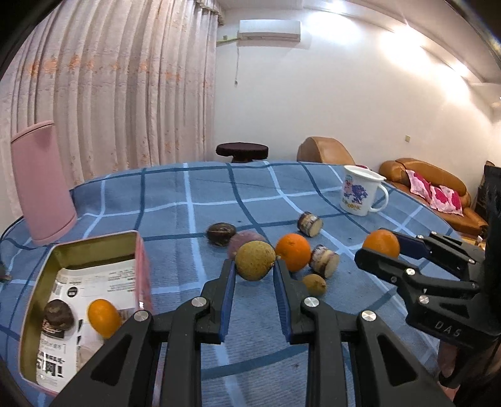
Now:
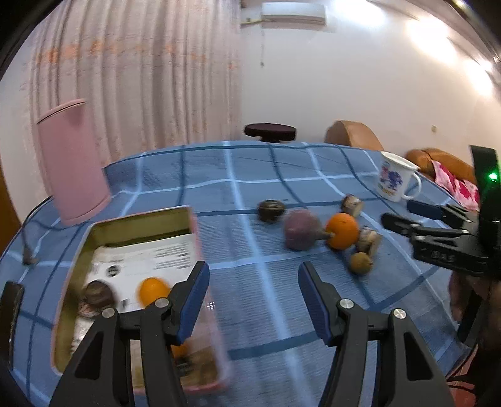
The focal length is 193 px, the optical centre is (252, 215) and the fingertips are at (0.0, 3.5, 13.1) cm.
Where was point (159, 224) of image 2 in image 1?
[114, 248]
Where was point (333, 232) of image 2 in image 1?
[280, 254]
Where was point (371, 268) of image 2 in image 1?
[326, 290]
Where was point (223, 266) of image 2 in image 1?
[169, 291]
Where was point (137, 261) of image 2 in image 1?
[94, 283]
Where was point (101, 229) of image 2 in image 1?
[62, 251]
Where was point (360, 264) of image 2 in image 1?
[311, 287]
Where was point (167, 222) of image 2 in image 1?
[120, 246]
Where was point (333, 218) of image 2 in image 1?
[282, 240]
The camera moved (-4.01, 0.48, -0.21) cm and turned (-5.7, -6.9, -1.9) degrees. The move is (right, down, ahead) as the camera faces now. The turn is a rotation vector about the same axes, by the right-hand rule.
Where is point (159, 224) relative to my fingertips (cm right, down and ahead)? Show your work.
Same point in image 1: (114, 248)
Lens distortion: too large to triangulate
Depth ≈ 22.8 cm
Right of the camera ≈ -11.9 cm
Down from the camera ≈ 1.1 cm
From the fingertips = (right, down, depth) − fingertips = (-11.9, 1.1, 22.8) − (0.0, 3.5, 13.1) = (-11.9, -2.4, 9.7) cm
If I closed now, would that point be between the fingertips? no
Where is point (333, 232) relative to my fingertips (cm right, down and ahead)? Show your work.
Same point in image 1: (280, 254)
Lens distortion: too large to triangulate
Depth ≈ 22.6 cm
Right of the camera ≈ 10.1 cm
Down from the camera ≈ 2.0 cm
From the fingertips = (right, down, depth) − fingertips = (10.1, 2.0, 22.6) − (0.0, 3.5, 13.1) = (10.1, -1.5, 9.5) cm
If I closed now, would that point be between the fingertips? no
